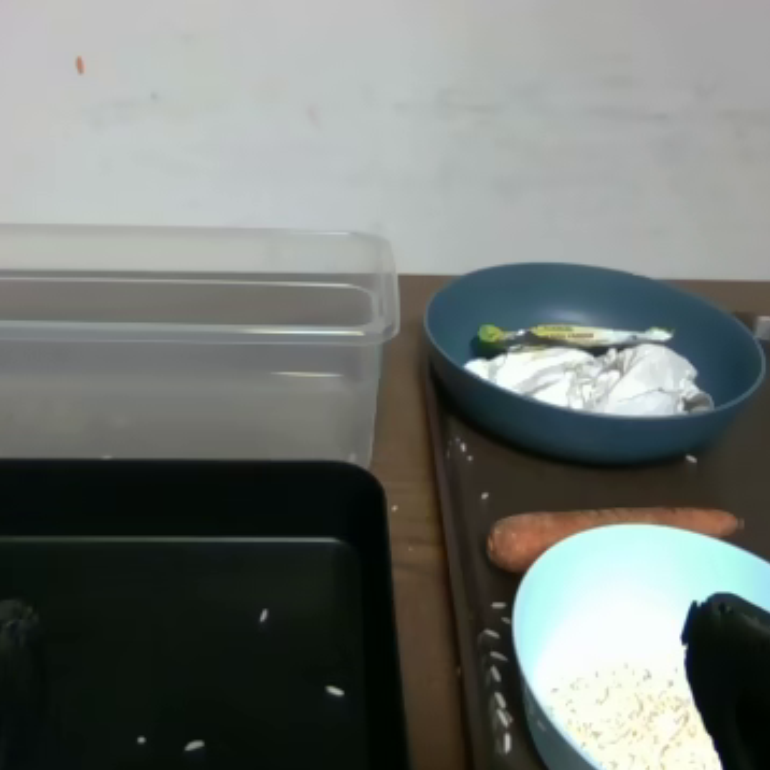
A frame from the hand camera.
Operator: After a quarter turn to the left, which edge would the black tray @ (x=149, y=549) be closer to, the bottom or top?
Robot: bottom
Operator: To hide the part of the black tray @ (x=149, y=549), which half of the photo should you cover, the right or left?
Robot: left
